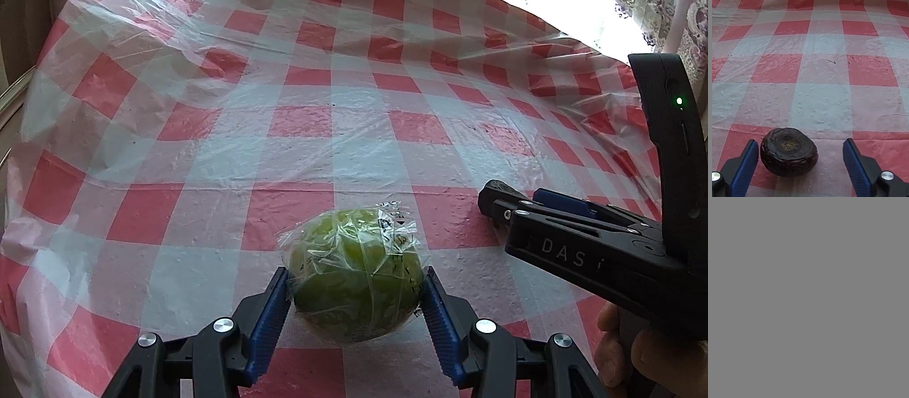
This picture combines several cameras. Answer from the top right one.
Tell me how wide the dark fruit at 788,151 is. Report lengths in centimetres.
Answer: 4.0
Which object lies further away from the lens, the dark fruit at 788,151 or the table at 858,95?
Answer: table
